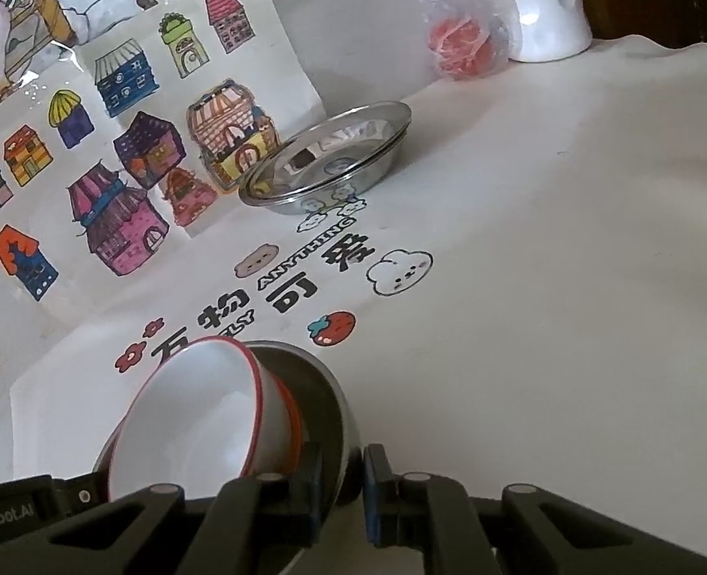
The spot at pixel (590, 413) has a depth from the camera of seventeen centimetres.
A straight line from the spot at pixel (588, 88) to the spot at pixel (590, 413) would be thirty-four centimetres long.
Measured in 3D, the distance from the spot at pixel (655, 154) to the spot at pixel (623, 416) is twenty-one centimetres.
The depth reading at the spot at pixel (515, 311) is twenty-three centimetres.
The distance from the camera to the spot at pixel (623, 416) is sixteen centimetres.
